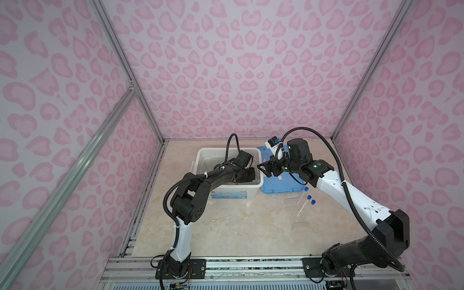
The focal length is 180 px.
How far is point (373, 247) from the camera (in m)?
0.44
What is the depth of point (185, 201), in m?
0.55
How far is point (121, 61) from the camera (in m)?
0.84
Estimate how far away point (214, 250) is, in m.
0.80
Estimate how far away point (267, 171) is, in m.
0.71
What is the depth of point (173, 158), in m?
1.13
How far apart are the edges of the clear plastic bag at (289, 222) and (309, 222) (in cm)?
9.8
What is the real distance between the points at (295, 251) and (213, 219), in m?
0.40
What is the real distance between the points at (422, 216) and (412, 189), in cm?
10.3
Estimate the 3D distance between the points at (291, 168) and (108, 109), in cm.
81.2
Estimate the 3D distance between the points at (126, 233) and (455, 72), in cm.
144.1
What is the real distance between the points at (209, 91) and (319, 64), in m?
0.58
